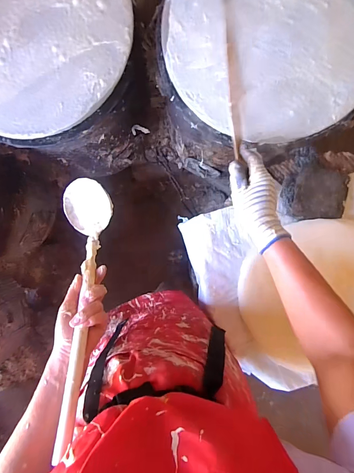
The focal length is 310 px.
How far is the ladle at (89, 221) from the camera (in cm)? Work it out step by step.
Edge pixels: (76, 178), (65, 453)
True span: about 41.0 cm
Span in pixels = sqrt((76 - 65)^2 + (453 - 178)^2) = 275 px
Depth = focal length * true span / span in pixels = 310 * 41.0 / 275 = 46.2 cm
